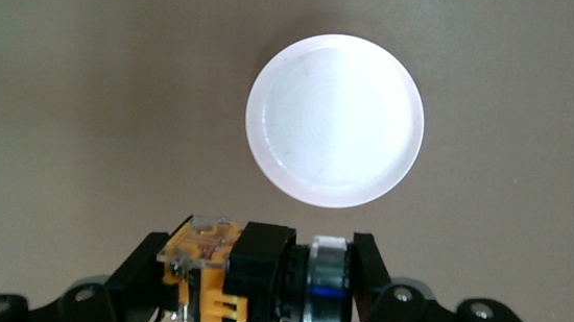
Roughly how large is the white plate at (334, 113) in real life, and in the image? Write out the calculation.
Real size ≈ 18.6 cm
Opposite edges: (246, 120), (423, 120)
Size in pixels = 423 - 246 = 177 px
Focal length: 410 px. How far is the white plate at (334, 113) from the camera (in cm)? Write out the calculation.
Depth = focal length · real size / size in pixels = 410 · 18.6 / 177 = 43.1 cm
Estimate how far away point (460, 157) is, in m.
0.427
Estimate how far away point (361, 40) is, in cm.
40.8
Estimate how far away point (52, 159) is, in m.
0.506
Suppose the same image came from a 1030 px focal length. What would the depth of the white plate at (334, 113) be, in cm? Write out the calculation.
Depth = focal length · real size / size in pixels = 1030 · 18.6 / 177 = 108.2 cm
